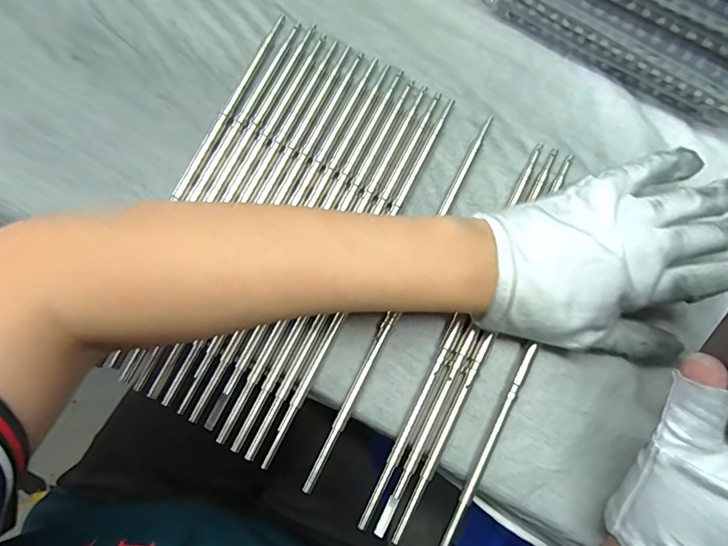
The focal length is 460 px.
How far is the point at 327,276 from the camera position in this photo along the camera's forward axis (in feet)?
0.676

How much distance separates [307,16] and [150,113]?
13.2 centimetres

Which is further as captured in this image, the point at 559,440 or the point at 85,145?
the point at 85,145

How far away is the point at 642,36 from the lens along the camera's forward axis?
28.3cm

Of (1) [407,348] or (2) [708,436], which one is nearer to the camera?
(2) [708,436]

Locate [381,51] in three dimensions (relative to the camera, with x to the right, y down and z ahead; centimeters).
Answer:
(1.3, -15.8, 32.6)

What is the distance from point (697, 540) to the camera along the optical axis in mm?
201

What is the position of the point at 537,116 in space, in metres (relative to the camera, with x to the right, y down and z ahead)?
(0.121, -0.109, 0.318)

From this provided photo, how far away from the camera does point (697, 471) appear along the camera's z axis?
7.60 inches

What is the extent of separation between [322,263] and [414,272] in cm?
4.5

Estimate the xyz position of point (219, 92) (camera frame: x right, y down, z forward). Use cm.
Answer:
(-10.0, -12.5, 31.6)

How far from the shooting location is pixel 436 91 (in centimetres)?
32.0

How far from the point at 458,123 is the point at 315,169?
10.5 centimetres

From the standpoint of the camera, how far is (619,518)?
0.228 metres

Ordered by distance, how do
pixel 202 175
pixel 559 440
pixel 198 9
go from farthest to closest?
1. pixel 198 9
2. pixel 202 175
3. pixel 559 440

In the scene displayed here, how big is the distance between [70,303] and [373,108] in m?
0.220

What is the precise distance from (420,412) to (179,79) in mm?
276

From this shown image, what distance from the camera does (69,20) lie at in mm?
324

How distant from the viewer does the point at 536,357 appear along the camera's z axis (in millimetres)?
284

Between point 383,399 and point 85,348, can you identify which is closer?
point 85,348

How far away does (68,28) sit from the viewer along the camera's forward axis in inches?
12.69

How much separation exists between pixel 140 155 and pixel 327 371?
188mm

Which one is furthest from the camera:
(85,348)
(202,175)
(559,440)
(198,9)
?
(198,9)
